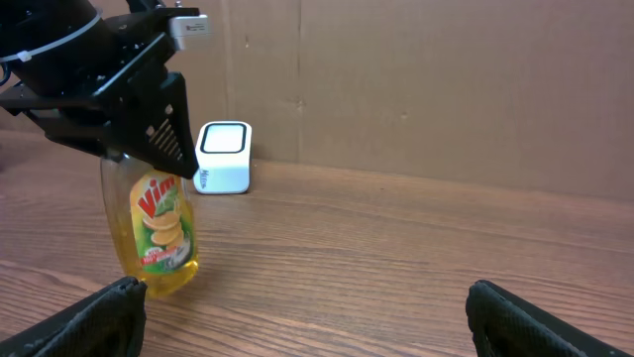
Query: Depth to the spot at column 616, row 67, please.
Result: 0.478 m
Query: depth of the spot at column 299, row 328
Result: 0.299 m
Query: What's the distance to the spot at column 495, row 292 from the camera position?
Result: 0.082 m
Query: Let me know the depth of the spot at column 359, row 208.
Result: 0.499 m
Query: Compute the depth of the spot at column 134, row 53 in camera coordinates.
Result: 0.187 m
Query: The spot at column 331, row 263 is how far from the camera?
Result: 0.384 m
